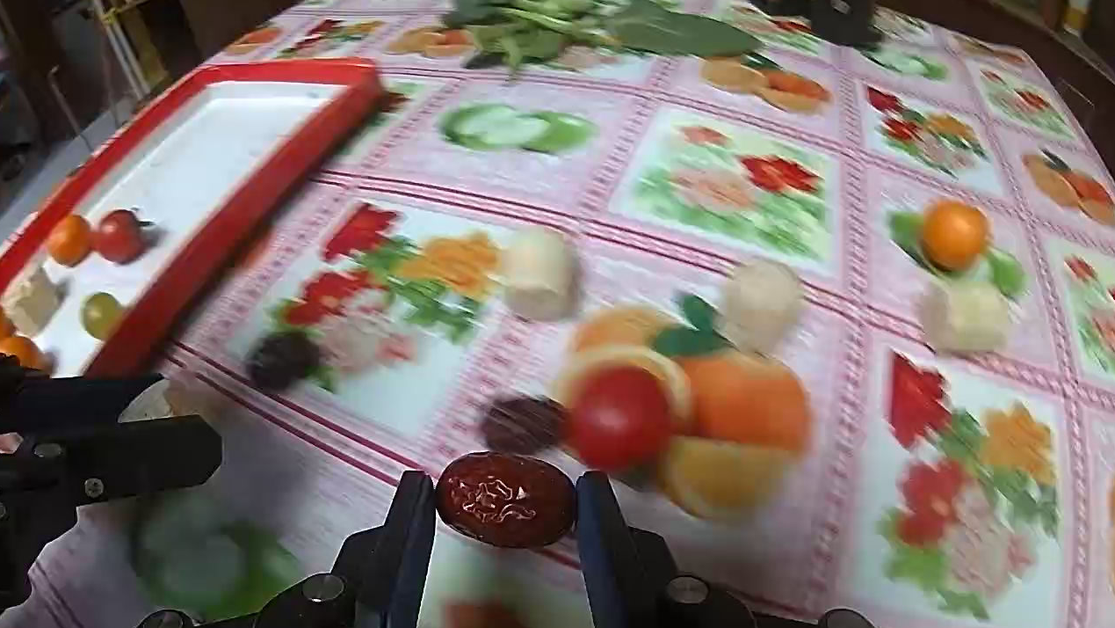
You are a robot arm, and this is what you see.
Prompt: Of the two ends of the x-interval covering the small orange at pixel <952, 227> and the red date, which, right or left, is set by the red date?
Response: Left

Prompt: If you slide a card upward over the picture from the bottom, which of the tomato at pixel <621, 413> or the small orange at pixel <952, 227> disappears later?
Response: The small orange

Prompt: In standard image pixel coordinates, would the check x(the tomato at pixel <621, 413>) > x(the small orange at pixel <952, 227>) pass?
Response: No

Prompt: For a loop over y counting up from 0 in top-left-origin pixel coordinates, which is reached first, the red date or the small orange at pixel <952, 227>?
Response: The small orange

